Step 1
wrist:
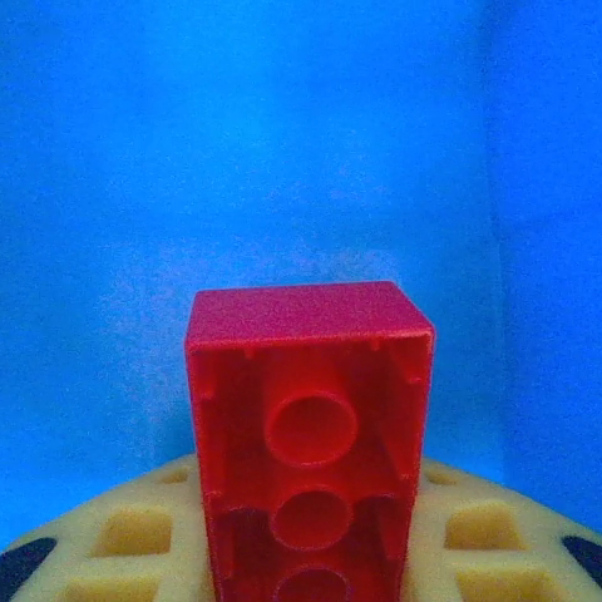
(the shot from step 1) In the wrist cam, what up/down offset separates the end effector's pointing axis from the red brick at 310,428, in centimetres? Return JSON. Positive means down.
{"down_cm": -2.7}
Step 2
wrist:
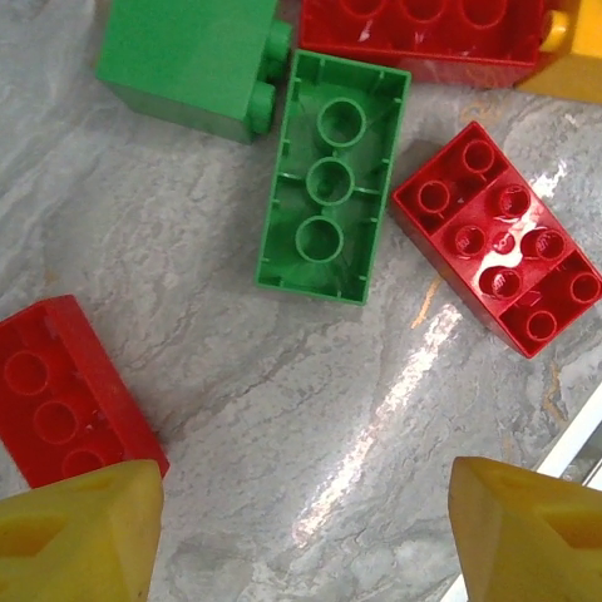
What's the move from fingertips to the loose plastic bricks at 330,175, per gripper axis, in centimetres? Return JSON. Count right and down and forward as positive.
{"right_cm": 0.7, "down_cm": -4.3, "forward_cm": 7.5}
